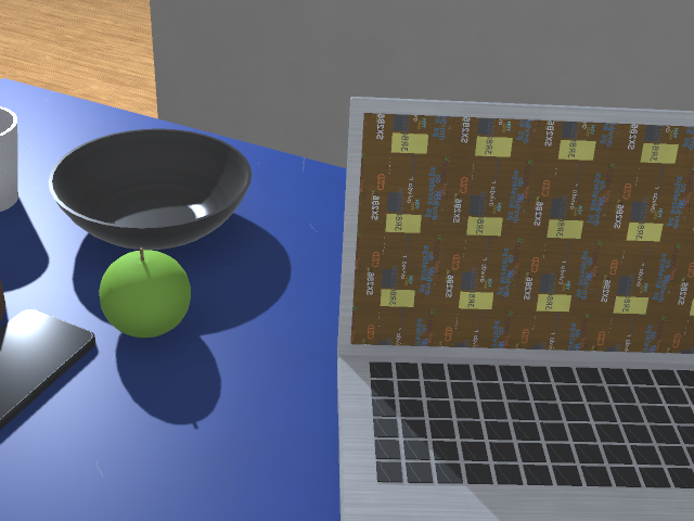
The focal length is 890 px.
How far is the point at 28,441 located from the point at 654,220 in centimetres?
44.9

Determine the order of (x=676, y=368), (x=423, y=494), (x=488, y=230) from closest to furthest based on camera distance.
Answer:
(x=423, y=494) < (x=488, y=230) < (x=676, y=368)

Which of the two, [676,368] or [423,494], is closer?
[423,494]

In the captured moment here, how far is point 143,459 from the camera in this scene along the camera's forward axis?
1.880 ft

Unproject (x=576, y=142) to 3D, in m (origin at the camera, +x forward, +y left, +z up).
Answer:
(0.595, -0.154, 0.079)

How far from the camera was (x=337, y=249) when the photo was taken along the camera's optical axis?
78.2cm

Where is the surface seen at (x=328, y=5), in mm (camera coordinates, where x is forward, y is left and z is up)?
(1167, 25, 335)

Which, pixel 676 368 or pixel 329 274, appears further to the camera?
pixel 329 274

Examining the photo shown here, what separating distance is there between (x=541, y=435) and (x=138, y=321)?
29.3cm

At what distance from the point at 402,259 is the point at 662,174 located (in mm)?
186

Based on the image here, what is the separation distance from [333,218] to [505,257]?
0.237m

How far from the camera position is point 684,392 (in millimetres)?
638

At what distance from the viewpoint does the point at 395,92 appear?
1193mm

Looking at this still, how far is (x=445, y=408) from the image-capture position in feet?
1.997

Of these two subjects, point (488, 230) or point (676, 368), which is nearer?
point (488, 230)

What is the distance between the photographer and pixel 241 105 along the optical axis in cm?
130.6

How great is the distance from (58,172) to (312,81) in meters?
0.537

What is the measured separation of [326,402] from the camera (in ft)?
2.053

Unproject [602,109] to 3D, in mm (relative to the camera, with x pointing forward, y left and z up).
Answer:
(589, -170, 100)

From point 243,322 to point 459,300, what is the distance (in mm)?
172

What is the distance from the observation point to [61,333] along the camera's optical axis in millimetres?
657

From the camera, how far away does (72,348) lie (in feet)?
2.112

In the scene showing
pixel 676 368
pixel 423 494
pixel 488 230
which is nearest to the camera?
pixel 423 494
